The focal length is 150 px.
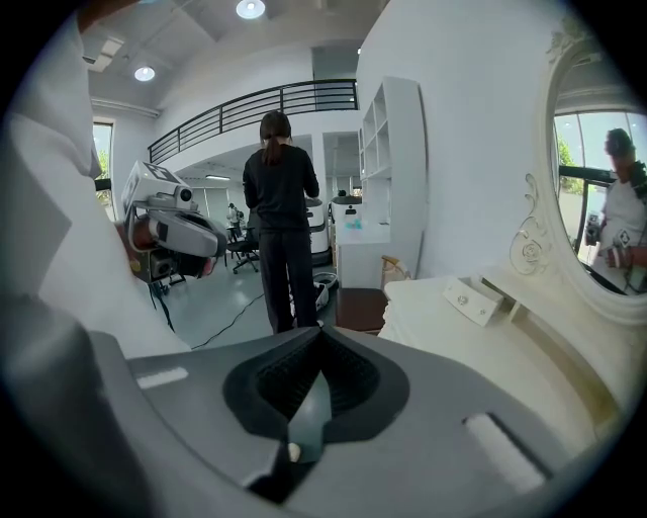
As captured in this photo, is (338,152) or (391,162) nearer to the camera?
(391,162)

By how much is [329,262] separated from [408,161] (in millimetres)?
2018

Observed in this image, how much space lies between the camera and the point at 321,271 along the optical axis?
2428mm

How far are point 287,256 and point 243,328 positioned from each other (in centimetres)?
98.5

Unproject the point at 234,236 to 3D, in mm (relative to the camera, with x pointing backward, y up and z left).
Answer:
(-2811, 370, 1773)

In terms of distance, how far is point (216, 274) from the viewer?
2534mm

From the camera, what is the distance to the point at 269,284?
3.551 feet

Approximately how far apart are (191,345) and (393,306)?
1784 millimetres

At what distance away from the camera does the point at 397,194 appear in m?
0.94

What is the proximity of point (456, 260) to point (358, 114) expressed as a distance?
11.171ft

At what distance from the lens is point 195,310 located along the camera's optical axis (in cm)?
159.7

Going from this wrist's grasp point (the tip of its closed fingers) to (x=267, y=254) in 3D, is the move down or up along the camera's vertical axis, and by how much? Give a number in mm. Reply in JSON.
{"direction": "up", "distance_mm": 55}

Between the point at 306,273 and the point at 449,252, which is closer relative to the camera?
the point at 449,252

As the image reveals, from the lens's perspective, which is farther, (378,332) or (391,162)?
(391,162)

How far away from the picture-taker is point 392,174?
0.89 metres

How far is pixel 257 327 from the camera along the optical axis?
54.21 inches

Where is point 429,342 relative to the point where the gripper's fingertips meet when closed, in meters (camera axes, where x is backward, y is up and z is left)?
(-0.189, -0.160, -0.266)

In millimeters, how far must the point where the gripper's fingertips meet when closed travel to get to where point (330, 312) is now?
1548

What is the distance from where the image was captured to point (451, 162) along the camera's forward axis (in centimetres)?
61.9

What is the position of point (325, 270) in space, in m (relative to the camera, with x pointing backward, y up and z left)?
(-2.456, -0.259, -0.043)

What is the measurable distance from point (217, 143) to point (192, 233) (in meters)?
4.63

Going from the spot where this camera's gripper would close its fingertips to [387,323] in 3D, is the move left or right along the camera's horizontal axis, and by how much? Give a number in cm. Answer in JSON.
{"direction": "right", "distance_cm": 27.2}

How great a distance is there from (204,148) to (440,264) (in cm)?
523.7

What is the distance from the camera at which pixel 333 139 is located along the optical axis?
10.170ft

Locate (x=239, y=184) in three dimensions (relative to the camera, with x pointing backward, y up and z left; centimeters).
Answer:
(-522.6, 273.0, 324.3)

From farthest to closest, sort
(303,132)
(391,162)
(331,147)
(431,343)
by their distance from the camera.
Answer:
1. (331,147)
2. (303,132)
3. (391,162)
4. (431,343)

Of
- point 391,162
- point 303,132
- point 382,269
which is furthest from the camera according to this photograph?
point 303,132
